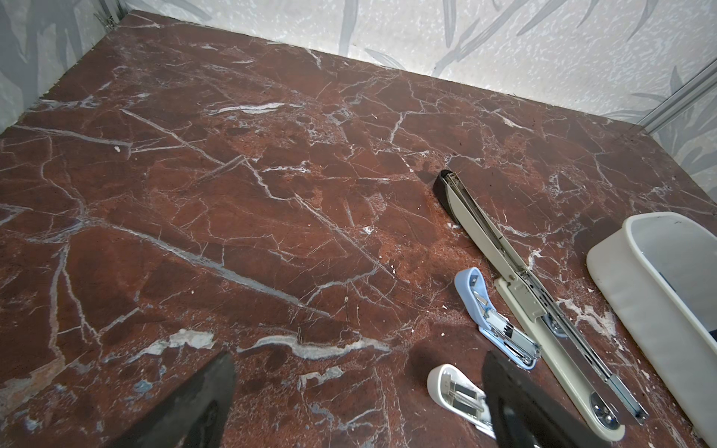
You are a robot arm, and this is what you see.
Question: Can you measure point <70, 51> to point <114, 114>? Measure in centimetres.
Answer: 21.0

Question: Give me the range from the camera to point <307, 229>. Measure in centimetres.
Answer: 26.9

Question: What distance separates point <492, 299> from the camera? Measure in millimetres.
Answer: 274

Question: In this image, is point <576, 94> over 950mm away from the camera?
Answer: no

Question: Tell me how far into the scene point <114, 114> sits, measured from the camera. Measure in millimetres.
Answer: 290

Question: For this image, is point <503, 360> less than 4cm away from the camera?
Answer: no

